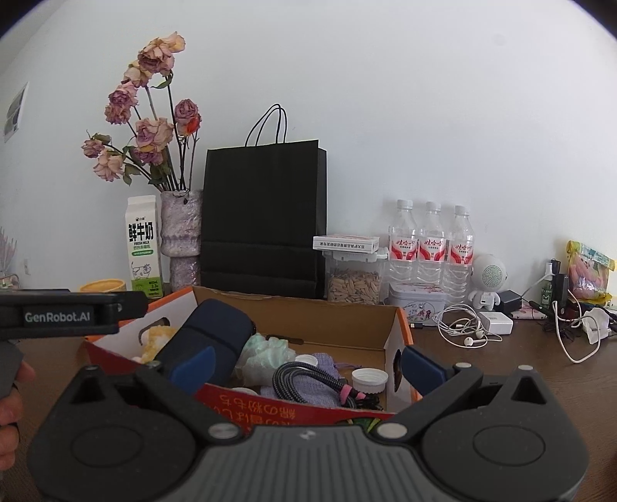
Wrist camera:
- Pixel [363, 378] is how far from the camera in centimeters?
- ~30.0 centimeters
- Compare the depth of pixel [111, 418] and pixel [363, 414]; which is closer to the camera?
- pixel [111, 418]
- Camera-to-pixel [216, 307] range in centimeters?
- ~32.5 centimeters
